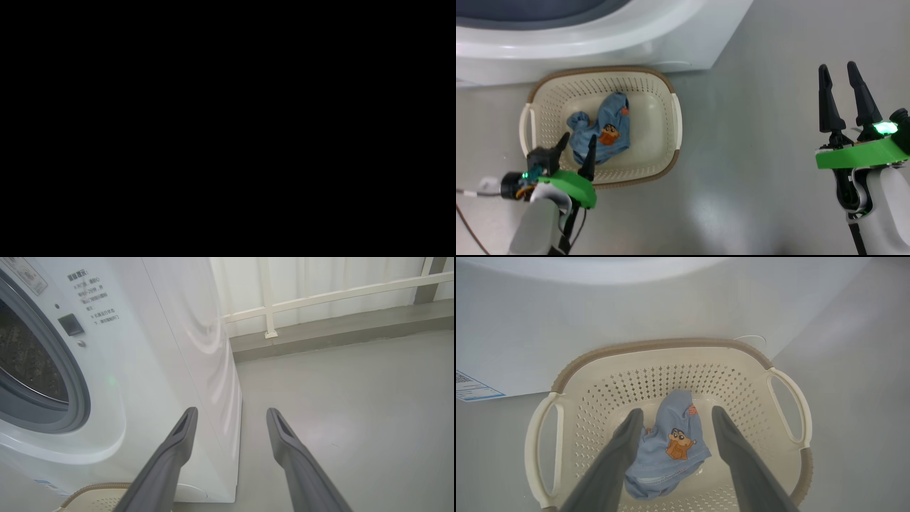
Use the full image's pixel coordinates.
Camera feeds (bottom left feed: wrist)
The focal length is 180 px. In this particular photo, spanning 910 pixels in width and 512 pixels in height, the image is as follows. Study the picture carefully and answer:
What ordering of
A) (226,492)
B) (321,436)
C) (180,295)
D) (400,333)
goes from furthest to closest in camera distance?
(400,333)
(321,436)
(226,492)
(180,295)

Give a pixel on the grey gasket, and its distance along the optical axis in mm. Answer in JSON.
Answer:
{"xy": [70, 373], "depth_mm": 243}

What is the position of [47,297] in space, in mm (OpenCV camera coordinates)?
(-195, -111, 182)

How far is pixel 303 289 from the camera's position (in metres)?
0.974

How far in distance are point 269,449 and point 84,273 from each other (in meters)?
0.553

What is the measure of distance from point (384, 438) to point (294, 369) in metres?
0.487

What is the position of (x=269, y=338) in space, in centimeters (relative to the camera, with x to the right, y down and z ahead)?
(27.4, -37.1, 107.3)

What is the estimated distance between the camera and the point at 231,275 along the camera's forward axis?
0.980m

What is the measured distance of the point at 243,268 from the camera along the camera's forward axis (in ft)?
3.128

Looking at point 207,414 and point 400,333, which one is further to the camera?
point 400,333

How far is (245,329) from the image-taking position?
1161mm

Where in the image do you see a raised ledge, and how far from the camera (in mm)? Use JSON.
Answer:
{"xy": [337, 332], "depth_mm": 913}

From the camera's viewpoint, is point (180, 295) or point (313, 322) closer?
point (180, 295)

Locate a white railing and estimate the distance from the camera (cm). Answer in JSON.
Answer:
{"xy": [319, 295], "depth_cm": 94.6}

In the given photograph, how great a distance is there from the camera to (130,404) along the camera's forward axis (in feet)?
0.800

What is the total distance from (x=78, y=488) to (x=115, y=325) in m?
0.552

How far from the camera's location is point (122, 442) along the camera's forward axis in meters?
0.307

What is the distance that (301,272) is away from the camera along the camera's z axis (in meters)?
0.927

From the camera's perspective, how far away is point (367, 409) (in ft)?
1.886

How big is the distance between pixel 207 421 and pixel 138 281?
0.709 feet
